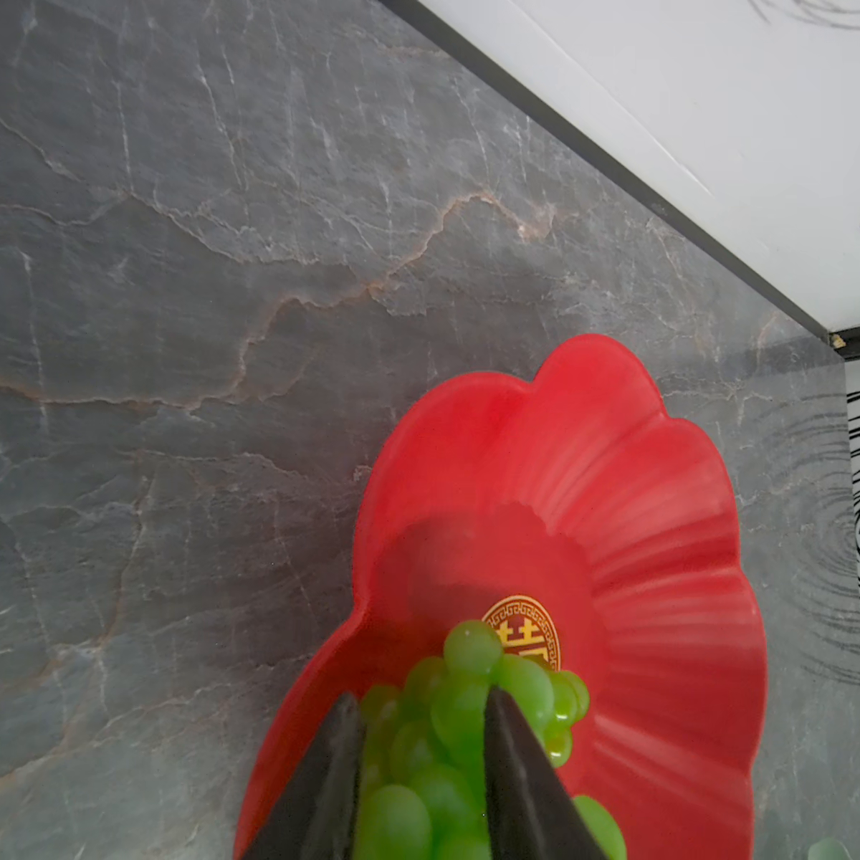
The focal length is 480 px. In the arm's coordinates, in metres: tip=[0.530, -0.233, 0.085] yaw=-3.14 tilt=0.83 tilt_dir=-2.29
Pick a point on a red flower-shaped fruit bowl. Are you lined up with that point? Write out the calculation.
Red flower-shaped fruit bowl: at (635, 484)
Spot straight below the gripper: (280, 630)
Offset right in the image ≈ 0.160 m
Offset up in the image ≈ 0.045 m
Image right, in the arm's axes = (cos(yaw), sin(yaw)) = (cos(-3.14), sin(-3.14)) = (-1.000, -0.002)
Image up, in the arm's axes = (-sin(yaw), cos(yaw)) = (0.002, -1.000)
Move = offset right * image right + offset up * image up = 0.160 * (-1.000, -0.002) + 0.045 * (0.002, -1.000) = (-0.160, -0.045) m
Target = tip + move = (0.530, -0.233) + (-0.160, -0.045) = (0.370, -0.278) m
Distance to move = sqrt((-0.160)^2 + (-0.045)^2) = 0.166 m
Lined up (within 0.02 m)? 0.166 >= 0.02, so no
